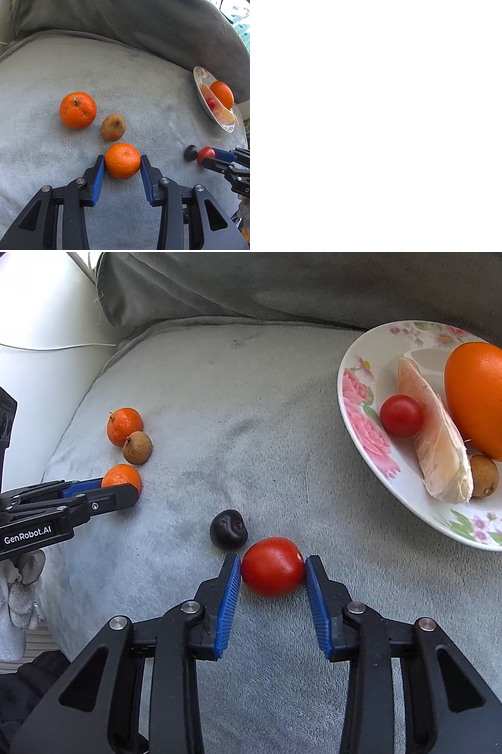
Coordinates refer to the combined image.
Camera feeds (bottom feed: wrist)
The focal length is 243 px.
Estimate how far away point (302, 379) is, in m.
0.173
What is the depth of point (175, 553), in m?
0.154
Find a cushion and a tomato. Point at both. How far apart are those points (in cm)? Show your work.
Cushion: at (229, 409), depth: about 18.3 cm
Tomato: at (272, 572), depth: about 10.9 cm
Difference across the image: about 11.2 cm
Depth difference = 18.3 - 10.9 = 7.4 cm
Total distance = sqrt(difference across the image^2 + depth difference^2) = sqrt(11.2^2 + 7.4^2) = 13.4 cm
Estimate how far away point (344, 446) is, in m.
0.146
